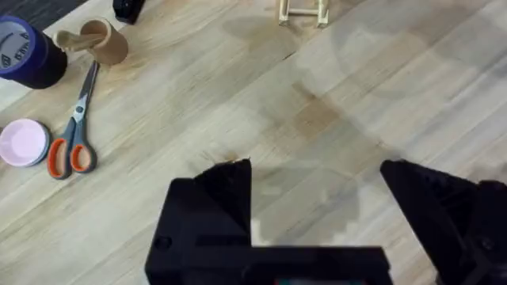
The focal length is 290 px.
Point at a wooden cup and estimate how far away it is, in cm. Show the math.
Pixel: (109, 51)
Edge pixels: (92, 53), (115, 30)
Span in the image = sqrt((115 - 92)**2 + (53 - 30)**2) = 33 px
Real span ~ 5.2 cm
Distance = focal length * real span / span in the image = 290 * 5.2 / 33 = 45.7 cm
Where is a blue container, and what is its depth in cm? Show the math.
Pixel: (32, 58)
Edge pixels: (33, 28), (33, 88)
Span in the image = 88 - 28 = 60 px
Real span ~ 9.9 cm
Distance = focal length * real span / span in the image = 290 * 9.9 / 60 = 47.9 cm
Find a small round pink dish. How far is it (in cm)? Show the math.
Pixel: (25, 134)
Edge pixels: (24, 119), (24, 166)
Span in the image = 166 - 119 = 47 px
Real span ~ 8.0 cm
Distance = focal length * real span / span in the image = 290 * 8.0 / 47 = 49.4 cm
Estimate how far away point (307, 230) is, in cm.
45.1
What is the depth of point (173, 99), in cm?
49.8
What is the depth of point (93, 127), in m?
0.496
